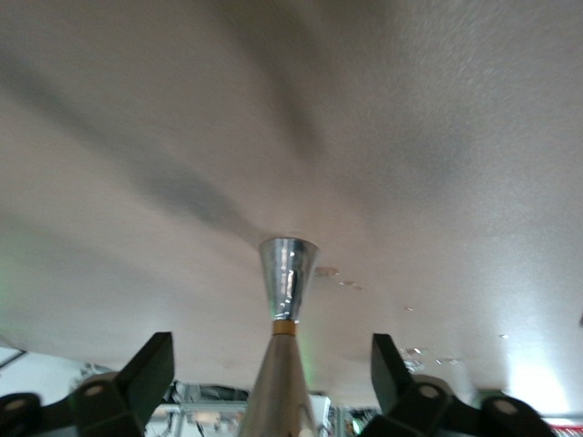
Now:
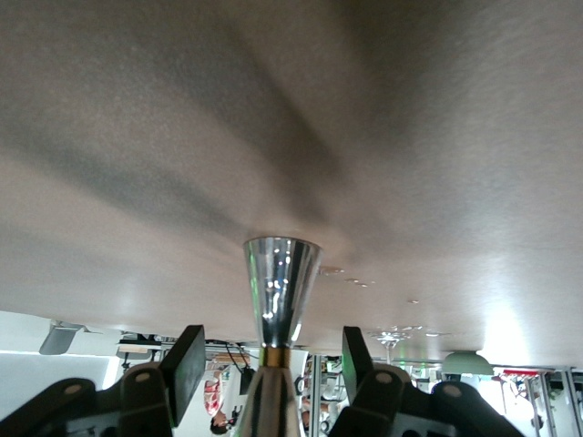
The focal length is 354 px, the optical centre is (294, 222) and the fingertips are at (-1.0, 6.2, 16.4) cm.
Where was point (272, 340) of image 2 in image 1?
[280, 315]
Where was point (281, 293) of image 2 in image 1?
[287, 274]
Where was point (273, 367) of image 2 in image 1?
[279, 334]
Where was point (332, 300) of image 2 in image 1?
[338, 313]
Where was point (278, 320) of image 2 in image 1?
[284, 294]
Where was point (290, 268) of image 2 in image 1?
[293, 260]
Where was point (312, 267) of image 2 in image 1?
[312, 263]
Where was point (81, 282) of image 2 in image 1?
[114, 305]
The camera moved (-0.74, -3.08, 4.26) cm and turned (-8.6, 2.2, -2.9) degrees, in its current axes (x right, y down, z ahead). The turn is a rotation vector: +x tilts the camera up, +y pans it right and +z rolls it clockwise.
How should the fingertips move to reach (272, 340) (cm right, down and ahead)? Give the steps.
Same point in image 1: (280, 315)
Lens distortion: small
Corrected for the turn = (280, 315) rotated by (8.6, -2.2, 2.9) degrees = (264, 259)
Shift in y = 259 - 340 = -81 px
Pixels from centre = 259 - 222 = 37 px
Depth = (focal length × move down - pixels from centre × move ahead) / shift = (354 × (-3.08) - 37 × 4.26) / (-81) = (-1090.32 - 157.62) / (-81) = -1247.94 / (-81) = 15.4 cm
Right of the camera = (x - centre x) × depth / focal length = (272 - 294) × 15.4 / 354 = -1.0 cm
Down from the camera = (y - centre y) × depth / focal length = (340 - 222) × 15.4 / 354 = 5.1 cm
Offset = (right, down, depth) - fingertips = (-1.0, 5.1, 15.4) - (-1.0, 6.2, 16.4) = (0.0, -1.1, -1.0) cm
Between the fingers? maybe
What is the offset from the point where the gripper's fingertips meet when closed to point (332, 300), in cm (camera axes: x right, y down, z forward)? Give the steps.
Same point in image 1: (338, 313)
Lens distortion: small
Corrected for the turn = (338, 313) rotated by (8.6, -2.2, 2.9) degrees = (320, 260)
Shift in y = 260 - 300 = -40 px
Pixels from centre = 260 - 222 = 38 px
Depth = (focal length × move down - pixels from centre × move ahead) / shift = (354 × (-3.08) - 38 × 4.26) / (-40) = (-1090.32 - 161.88) / (-40) = -1252.2 / (-40) = 31.3 cm
Right of the camera = (x - centre x) × depth / focal length = (332 - 294) × 31.3 / 354 = 3.4 cm
Down from the camera = (y - centre y) × depth / focal length = (300 - 222) × 31.3 / 354 = 6.9 cm
Offset = (right, down, depth) - fingertips = (3.4, 6.9, 31.3) - (-1.0, 6.2, 16.4) = (4.4, 0.7, 14.9) cm
Between the fingers? no
